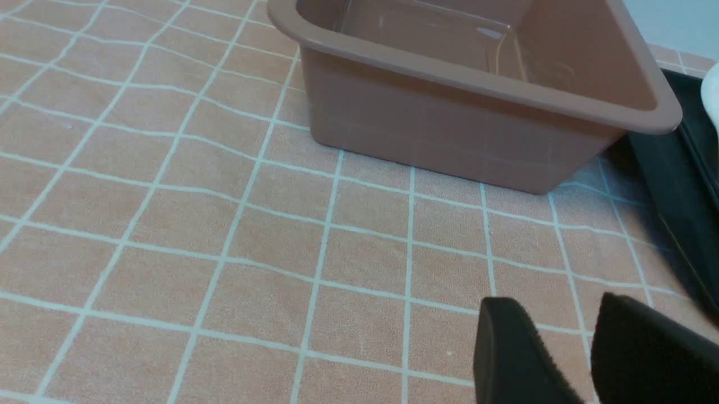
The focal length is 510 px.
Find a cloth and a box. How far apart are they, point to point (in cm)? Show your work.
Cloth: at (224, 252), depth ≈ 25.4 cm
Box: at (438, 134), depth ≈ 29.3 cm
Difference in the image plane ≈ 13.0 cm
Depth difference = 29.3 - 25.4 = 3.9 cm
Straight-line distance = √(difference in the image plane² + depth difference²) = √(13.0² + 3.9²) = 13.6 cm
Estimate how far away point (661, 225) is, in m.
0.346
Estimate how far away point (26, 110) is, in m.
0.288
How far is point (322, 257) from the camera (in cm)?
26.6
